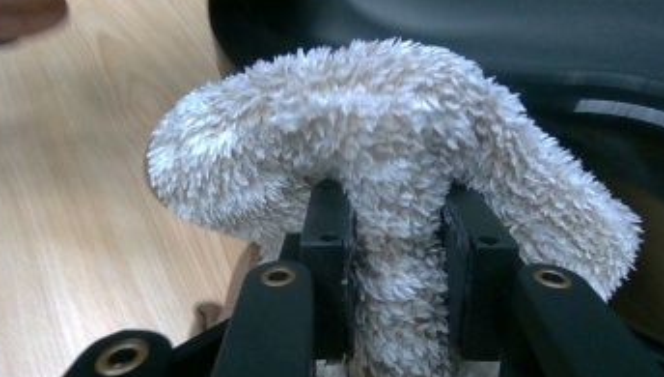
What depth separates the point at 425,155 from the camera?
9.3 centimetres

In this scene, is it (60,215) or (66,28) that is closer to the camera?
(60,215)

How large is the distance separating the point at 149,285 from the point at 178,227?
3.0 cm

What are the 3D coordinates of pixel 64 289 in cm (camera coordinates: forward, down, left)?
(18.6, 4.4, 11.6)

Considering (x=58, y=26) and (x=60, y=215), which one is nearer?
(x=58, y=26)

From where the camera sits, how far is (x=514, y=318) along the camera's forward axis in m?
0.07

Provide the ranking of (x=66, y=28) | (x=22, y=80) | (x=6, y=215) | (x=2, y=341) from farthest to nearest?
1. (x=66, y=28)
2. (x=22, y=80)
3. (x=6, y=215)
4. (x=2, y=341)

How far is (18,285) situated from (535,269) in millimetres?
209

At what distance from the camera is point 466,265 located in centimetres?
7.7

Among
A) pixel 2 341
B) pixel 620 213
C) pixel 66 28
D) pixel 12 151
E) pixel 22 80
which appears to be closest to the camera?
pixel 620 213

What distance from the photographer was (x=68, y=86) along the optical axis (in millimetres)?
265

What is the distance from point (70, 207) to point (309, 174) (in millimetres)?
163

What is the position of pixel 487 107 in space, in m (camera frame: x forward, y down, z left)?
(0.094, -0.018, -0.035)

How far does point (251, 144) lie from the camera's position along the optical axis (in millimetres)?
100

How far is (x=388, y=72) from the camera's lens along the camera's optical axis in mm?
96

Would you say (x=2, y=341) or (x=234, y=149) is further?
(x=2, y=341)

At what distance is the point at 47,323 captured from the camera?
0.18m

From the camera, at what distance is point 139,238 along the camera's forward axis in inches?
7.90

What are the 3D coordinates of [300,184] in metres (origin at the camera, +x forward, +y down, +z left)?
(0.107, -0.001, 0.008)

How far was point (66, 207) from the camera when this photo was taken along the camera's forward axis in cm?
21.1

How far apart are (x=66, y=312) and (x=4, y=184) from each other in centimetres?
8.7

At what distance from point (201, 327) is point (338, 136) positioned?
0.12 m

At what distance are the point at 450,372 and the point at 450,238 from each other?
0.093ft
